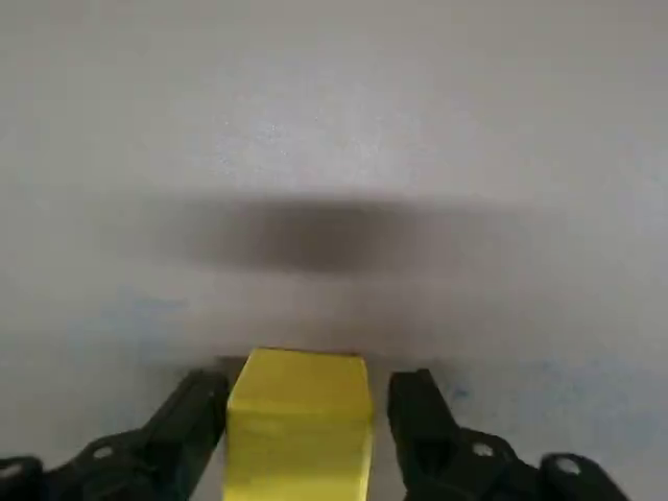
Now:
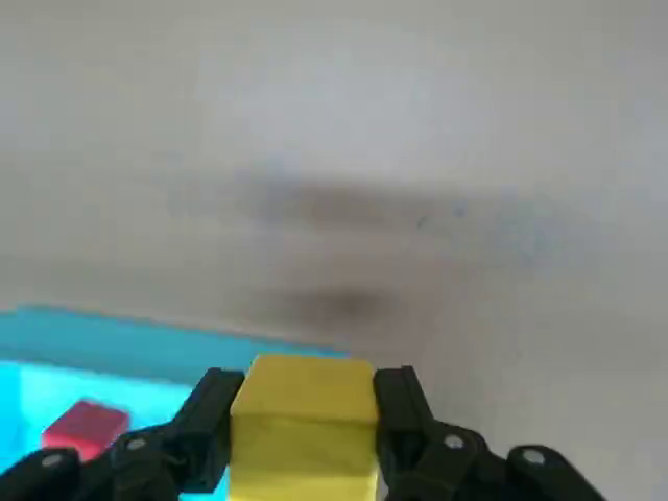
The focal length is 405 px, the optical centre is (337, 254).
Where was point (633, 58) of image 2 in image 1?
out of view
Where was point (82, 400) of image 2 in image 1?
out of view
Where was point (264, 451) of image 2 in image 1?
moved
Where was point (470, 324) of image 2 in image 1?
out of view
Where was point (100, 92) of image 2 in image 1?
out of view
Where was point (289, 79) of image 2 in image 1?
[140, 174]
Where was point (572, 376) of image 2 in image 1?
out of view
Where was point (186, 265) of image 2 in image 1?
out of view
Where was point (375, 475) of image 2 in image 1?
moved
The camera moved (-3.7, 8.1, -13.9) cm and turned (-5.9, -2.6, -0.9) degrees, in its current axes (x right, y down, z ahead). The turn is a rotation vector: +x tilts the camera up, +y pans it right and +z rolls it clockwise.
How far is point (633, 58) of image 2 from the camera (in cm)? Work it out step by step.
Same point in image 1: out of view, so can't triangulate
Depth by eye ≈ 29.2 cm
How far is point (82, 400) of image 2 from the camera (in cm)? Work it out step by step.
Same point in image 1: out of view, so can't triangulate
Depth by eye ≈ 37.1 cm
